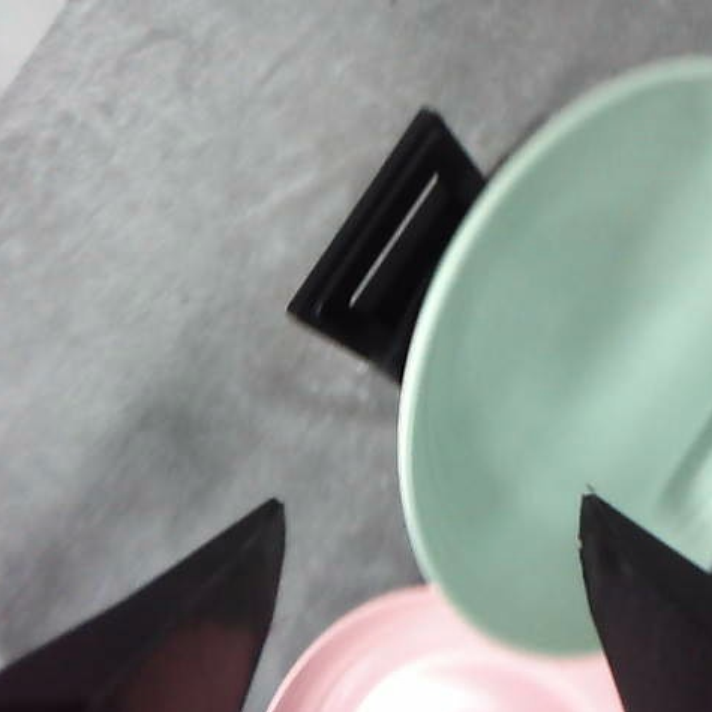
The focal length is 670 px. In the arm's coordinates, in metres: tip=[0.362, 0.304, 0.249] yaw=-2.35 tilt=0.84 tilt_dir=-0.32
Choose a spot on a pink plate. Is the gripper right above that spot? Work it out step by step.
Pink plate: at (402, 658)
Going straight down, the gripper lands at: (637, 579)
Error right in the picture ≈ -0.113 m
Error up in the picture ≈ -0.035 m
Picture right, in the arm's axes = (cos(yaw), sin(yaw)) = (cos(-2.35), sin(-2.35)) = (-0.703, -0.711)
Picture up, in the arm's axes = (-sin(yaw), cos(yaw)) = (0.711, -0.703)
Move = error right × picture right + error up × picture up = -0.113 × (-0.703, -0.711) + (-0.035) × (0.711, -0.703) = (0.055, 0.105) m
Target = tip + move = (0.362, 0.304) + (0.055, 0.105) = (0.417, 0.409) m
Length of the move = √(0.055² + 0.105²) = 0.119 m
Lined up (within 0.02 m)? 0.119 ≥ 0.02, so no
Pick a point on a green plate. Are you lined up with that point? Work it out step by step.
Green plate: at (645, 314)
Going straight down, the gripper lands at: (637, 579)
Error right in the picture ≈ 0.028 m
Error up in the picture ≈ 0.084 m
Picture right, in the arm's axes = (cos(yaw), sin(yaw)) = (cos(-2.35), sin(-2.35)) = (-0.703, -0.711)
Picture up, in the arm's axes = (-sin(yaw), cos(yaw)) = (0.711, -0.703)
Move = error right × picture right + error up × picture up = 0.028 × (-0.703, -0.711) + 0.084 × (0.711, -0.703) = (0.040, -0.079) m
Target = tip + move = (0.362, 0.304) + (0.040, -0.079) = (0.402, 0.225) m
Length of the move = √(0.040² + (-0.079)²) = 0.089 m
Lined up (within 0.02 m)? 0.089 ≥ 0.02, so no
